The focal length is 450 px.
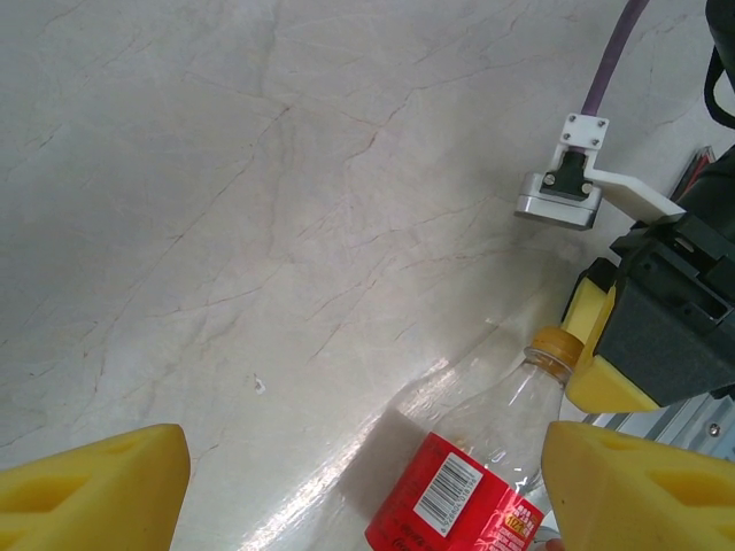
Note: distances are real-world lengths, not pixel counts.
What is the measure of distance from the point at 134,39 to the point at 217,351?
0.176m

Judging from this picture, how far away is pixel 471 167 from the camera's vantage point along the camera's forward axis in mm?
294

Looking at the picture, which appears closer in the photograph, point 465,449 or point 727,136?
point 465,449

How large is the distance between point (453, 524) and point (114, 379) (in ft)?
0.596

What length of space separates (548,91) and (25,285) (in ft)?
1.117

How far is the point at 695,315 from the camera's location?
7.64 inches

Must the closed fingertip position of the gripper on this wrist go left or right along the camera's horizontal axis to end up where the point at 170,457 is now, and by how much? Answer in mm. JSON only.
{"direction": "left", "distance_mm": 37}

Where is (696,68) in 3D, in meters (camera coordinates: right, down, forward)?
(0.267, -0.166, 0.355)

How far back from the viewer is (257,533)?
0.802 ft

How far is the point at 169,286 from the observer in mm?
240

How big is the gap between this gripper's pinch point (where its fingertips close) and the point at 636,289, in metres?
0.163

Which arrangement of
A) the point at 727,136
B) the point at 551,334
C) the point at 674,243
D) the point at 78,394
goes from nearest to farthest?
the point at 674,243
the point at 78,394
the point at 551,334
the point at 727,136

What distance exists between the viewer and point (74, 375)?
22.5 cm

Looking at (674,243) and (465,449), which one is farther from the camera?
(465,449)

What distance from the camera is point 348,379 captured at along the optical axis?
10.38 inches

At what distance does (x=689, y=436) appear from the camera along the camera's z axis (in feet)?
1.080

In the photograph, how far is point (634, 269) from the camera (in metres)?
0.202

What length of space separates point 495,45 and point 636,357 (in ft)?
0.733

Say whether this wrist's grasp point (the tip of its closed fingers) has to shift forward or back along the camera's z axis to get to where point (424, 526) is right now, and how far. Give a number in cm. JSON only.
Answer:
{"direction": "forward", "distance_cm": 11.8}

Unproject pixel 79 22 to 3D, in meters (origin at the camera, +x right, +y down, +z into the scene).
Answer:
(-0.148, -0.135, 0.236)

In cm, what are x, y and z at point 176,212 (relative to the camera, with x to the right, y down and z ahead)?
(-10.0, -3.5, 24.3)

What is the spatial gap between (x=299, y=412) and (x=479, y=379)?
116 millimetres

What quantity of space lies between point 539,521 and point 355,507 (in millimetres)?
100

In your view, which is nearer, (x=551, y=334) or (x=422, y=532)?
(x=422, y=532)

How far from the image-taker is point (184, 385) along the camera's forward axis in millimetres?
239

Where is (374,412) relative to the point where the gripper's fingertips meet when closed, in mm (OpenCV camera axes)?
(8, 45, 174)

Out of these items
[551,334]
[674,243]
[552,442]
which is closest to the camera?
[552,442]
